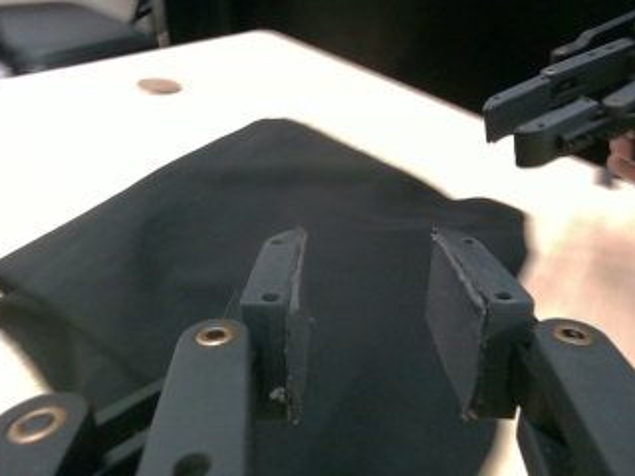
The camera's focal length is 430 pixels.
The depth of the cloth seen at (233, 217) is 32.4 cm.
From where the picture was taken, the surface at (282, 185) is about 36.4 cm away.
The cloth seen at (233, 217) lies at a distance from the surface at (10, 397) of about 17.1 cm.
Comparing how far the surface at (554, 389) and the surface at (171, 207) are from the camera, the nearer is the surface at (554, 389).
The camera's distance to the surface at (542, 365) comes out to 6.5 cm.
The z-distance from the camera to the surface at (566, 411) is 5.7 cm.
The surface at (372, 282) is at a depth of 29.1 cm.
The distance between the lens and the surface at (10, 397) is 20.3 cm.
